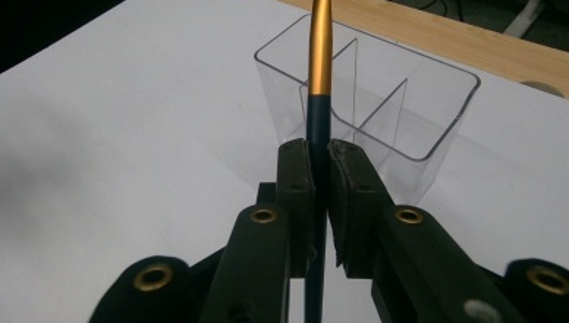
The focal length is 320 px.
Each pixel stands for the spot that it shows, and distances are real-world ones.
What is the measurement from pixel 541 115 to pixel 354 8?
272 millimetres

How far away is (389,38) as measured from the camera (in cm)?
39.2

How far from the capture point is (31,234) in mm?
281

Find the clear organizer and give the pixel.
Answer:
[430,116]

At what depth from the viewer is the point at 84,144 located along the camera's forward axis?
1.095 feet

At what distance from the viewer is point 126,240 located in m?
0.265

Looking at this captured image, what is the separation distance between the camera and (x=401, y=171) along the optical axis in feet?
0.590

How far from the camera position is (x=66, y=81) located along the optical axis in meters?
0.400

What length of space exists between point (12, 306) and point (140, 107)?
206mm

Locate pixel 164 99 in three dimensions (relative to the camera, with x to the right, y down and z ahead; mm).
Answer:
(-133, -69, 356)

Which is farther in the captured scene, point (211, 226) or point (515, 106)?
point (515, 106)

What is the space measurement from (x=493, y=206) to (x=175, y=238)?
0.248 m

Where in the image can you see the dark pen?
(318, 122)

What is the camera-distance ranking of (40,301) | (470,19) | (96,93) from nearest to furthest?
(40,301) → (96,93) → (470,19)

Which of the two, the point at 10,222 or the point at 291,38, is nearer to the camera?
the point at 291,38

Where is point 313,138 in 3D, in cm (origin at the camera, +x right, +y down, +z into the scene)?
(0.8, -0.6, 8.8)

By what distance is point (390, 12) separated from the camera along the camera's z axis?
16.60 inches

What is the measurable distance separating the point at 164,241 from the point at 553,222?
29.2cm

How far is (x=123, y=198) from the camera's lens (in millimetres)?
289
